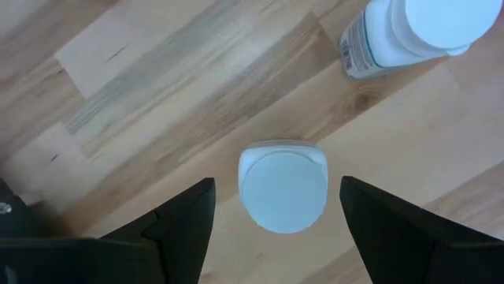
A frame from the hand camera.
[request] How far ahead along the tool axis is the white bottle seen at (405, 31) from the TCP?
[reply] approximately 0.027m
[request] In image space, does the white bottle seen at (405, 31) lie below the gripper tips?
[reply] no
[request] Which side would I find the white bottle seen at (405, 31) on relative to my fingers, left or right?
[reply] right
